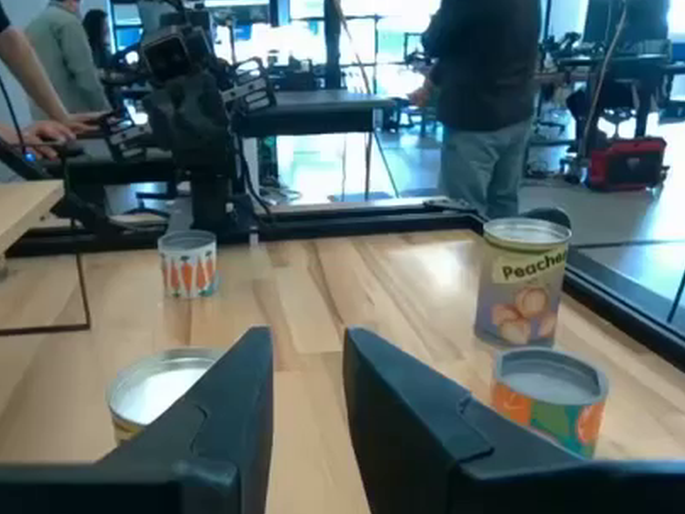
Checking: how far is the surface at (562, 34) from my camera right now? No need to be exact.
475 cm
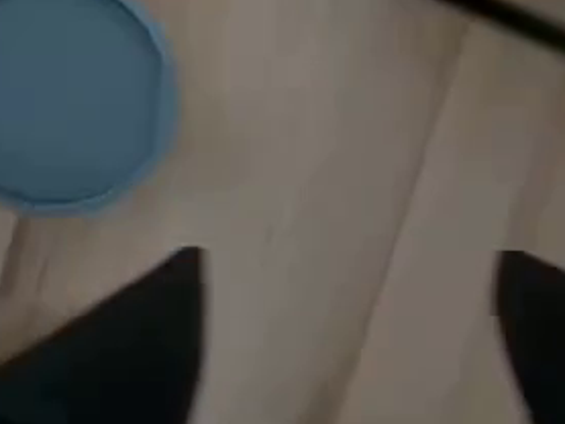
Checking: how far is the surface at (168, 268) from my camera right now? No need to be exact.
9 cm
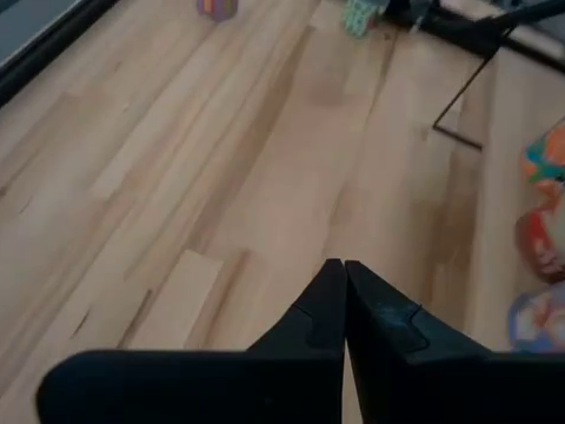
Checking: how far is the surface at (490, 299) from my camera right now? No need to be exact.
27 cm
